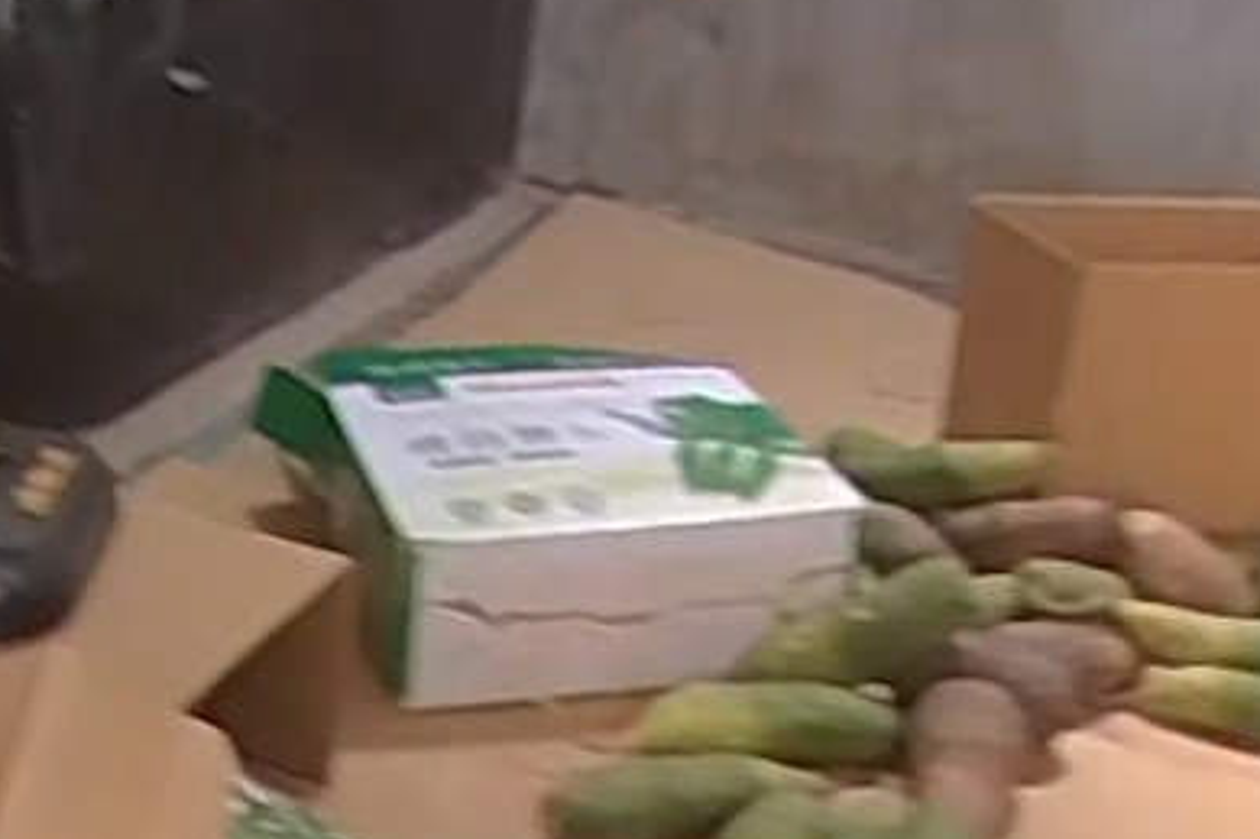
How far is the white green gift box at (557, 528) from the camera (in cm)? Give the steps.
Endpoints: (298, 492), (856, 492)
Physical size: about 43.8 cm
Apparent size = 856 - 298 = 558 px
Focal length: about 1970 px
Distance = focal length * physical size / apparent size = 1970 * 43.8 / 558 = 154.6 cm
